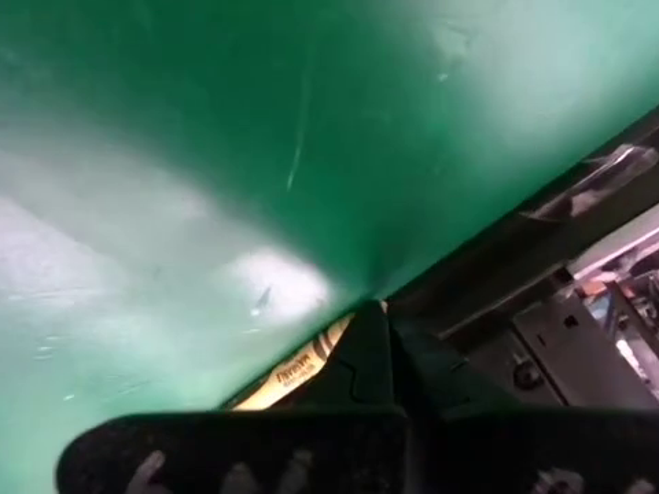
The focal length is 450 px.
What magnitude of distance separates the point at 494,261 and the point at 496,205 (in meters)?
0.015

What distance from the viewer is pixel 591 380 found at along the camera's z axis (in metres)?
0.111

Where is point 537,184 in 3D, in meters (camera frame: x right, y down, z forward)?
(0.050, -0.015, 0.106)

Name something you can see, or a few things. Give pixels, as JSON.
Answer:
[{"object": "orange-yellow crayon", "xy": [298, 369]}]

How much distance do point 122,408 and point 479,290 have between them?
0.322 ft

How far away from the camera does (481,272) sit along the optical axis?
0.115 metres

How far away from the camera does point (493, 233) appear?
11.1 centimetres

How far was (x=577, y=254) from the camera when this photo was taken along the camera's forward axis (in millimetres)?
106

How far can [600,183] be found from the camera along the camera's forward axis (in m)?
0.102

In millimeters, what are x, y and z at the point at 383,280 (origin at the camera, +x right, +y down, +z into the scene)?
(14, 9, 115)

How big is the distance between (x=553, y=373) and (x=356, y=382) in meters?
0.068

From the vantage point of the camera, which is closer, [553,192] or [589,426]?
[589,426]

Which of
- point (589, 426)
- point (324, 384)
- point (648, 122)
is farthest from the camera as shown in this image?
point (648, 122)

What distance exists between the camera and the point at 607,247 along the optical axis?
0.339 feet

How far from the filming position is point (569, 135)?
9.4 cm

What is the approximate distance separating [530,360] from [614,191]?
0.046m

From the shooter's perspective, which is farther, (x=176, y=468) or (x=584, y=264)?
(x=584, y=264)

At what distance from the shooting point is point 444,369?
0.070 m
